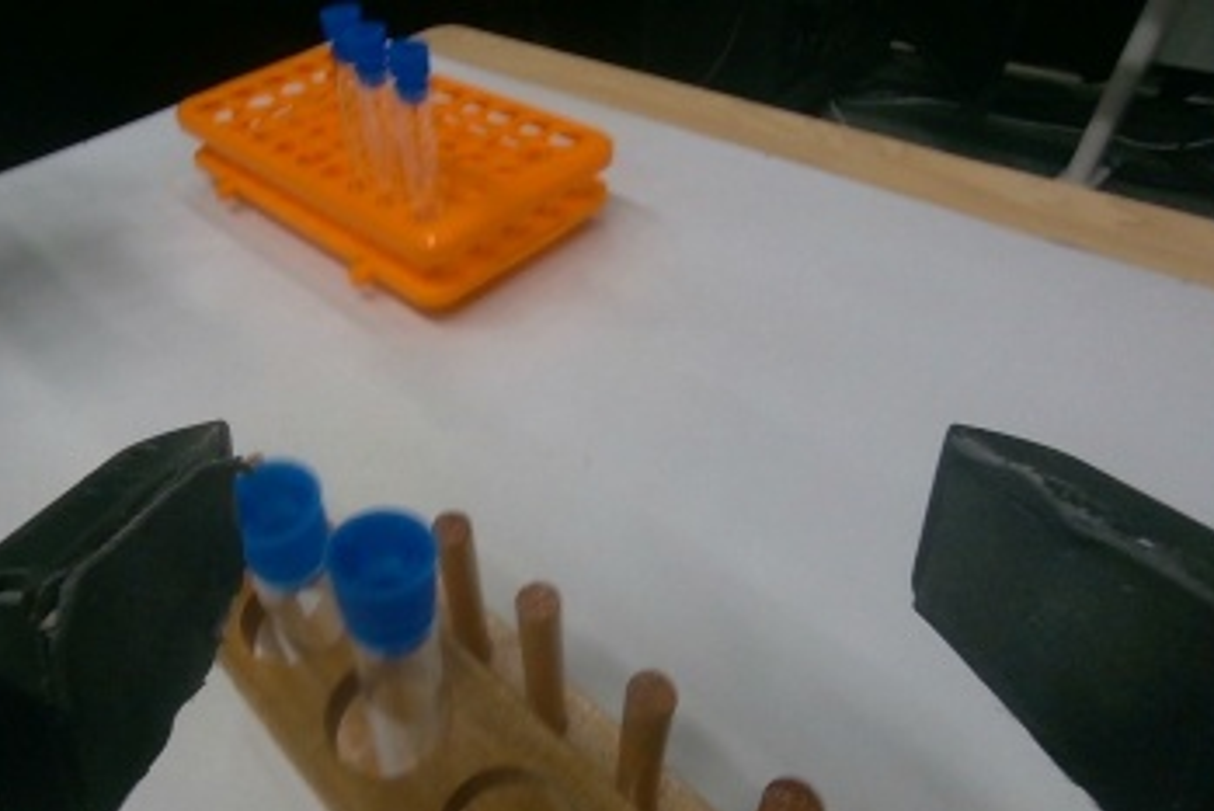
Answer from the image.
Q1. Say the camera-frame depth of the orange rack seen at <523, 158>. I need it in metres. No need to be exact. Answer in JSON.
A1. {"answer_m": 0.36}

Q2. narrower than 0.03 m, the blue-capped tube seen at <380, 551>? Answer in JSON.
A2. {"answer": true}

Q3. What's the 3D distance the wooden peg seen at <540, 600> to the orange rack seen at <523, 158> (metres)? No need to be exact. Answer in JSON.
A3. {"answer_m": 0.26}

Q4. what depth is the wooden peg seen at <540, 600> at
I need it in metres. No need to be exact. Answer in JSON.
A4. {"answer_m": 0.16}

